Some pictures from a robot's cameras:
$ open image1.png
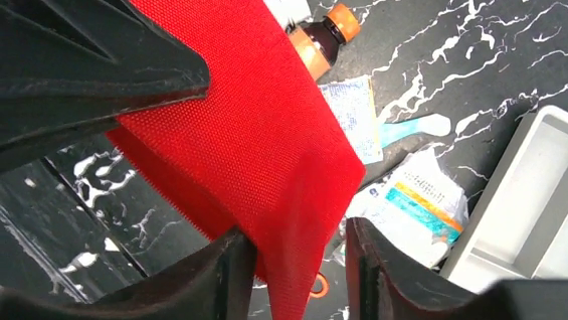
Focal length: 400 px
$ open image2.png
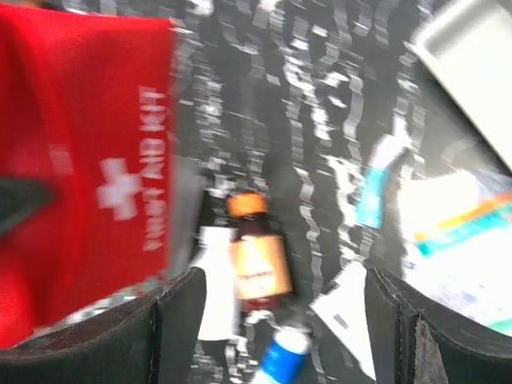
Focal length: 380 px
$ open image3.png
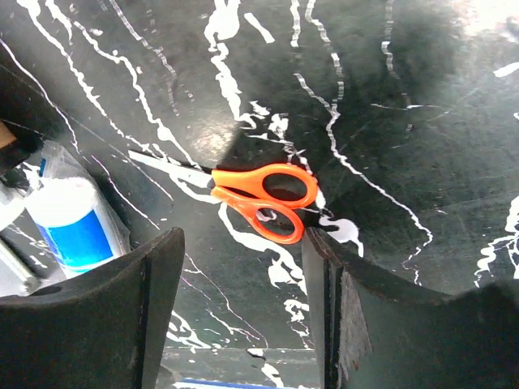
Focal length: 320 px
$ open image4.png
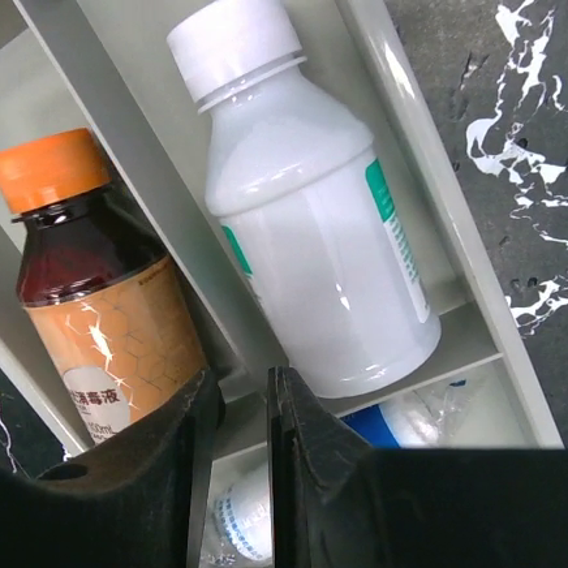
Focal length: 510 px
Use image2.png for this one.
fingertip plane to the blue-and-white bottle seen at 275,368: 31 mm
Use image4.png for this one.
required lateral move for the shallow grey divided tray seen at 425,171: right
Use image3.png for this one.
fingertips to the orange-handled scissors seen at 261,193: 22 mm
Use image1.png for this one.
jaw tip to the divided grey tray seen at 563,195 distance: 322 mm
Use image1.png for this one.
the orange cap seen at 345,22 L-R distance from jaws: right: 30 mm
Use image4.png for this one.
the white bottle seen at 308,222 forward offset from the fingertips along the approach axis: 13 mm
